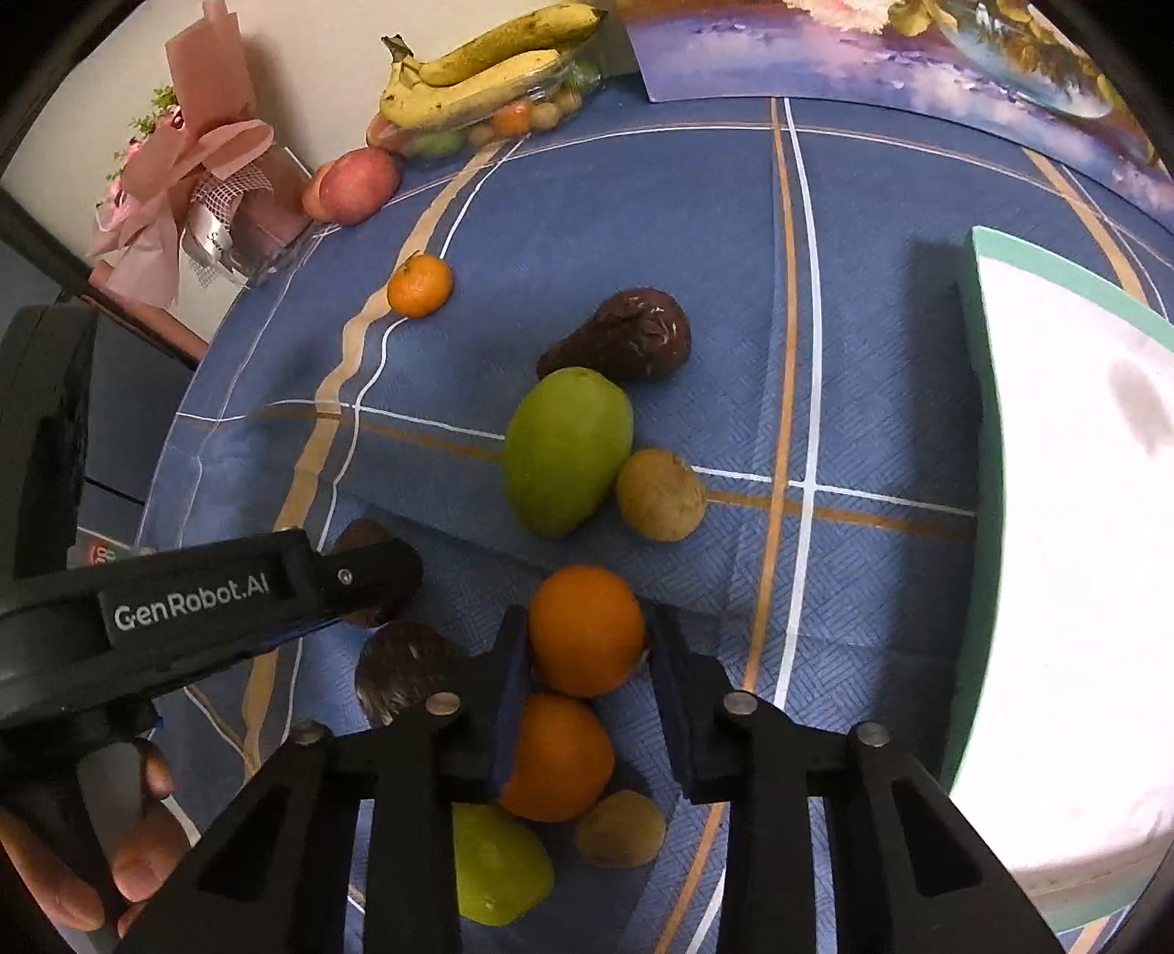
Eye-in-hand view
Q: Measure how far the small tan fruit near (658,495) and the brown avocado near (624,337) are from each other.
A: 0.052 m
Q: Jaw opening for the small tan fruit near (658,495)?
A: 0.027 m
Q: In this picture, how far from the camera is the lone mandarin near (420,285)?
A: 0.191 m
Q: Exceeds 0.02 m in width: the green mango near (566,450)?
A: Yes
